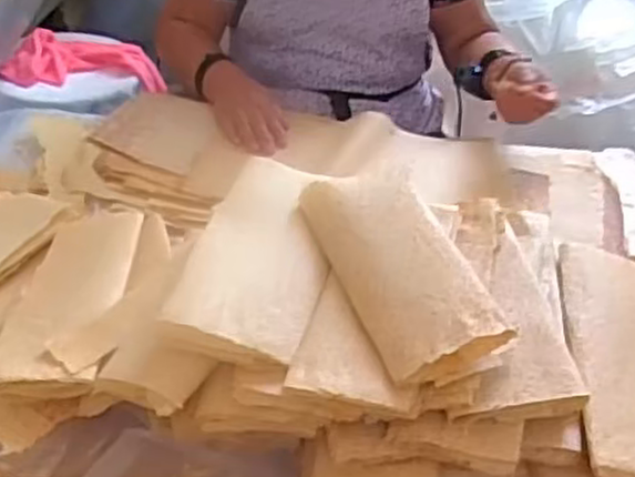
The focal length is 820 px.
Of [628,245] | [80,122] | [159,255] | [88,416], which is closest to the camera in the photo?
[88,416]

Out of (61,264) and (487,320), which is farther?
(61,264)

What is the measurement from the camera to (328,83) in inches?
54.73

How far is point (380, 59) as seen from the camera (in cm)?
137.9

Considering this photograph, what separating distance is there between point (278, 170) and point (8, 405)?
14.01 inches

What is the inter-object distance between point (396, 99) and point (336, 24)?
19.3 centimetres

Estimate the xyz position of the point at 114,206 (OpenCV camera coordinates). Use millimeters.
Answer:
(-257, -40, 1036)

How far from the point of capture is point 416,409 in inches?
25.75

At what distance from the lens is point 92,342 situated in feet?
2.475

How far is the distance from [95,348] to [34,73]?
90.2cm

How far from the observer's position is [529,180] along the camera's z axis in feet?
3.951

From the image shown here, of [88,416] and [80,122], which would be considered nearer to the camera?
[88,416]

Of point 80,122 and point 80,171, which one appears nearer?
point 80,171

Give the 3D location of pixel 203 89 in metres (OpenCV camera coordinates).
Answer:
(-0.177, -0.230, 1.272)

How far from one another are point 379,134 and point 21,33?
72.3 centimetres

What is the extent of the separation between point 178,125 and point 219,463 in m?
0.655

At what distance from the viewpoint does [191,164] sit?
3.770 feet

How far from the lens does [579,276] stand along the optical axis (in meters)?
0.817

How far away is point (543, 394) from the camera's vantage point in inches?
25.97

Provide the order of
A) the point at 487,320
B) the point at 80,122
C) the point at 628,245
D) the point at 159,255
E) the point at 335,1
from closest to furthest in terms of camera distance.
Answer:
the point at 487,320
the point at 159,255
the point at 628,245
the point at 80,122
the point at 335,1

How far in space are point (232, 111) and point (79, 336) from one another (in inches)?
21.70

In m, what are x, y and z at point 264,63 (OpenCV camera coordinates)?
(-0.090, -0.296, 1.398)

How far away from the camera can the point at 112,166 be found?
3.584 feet
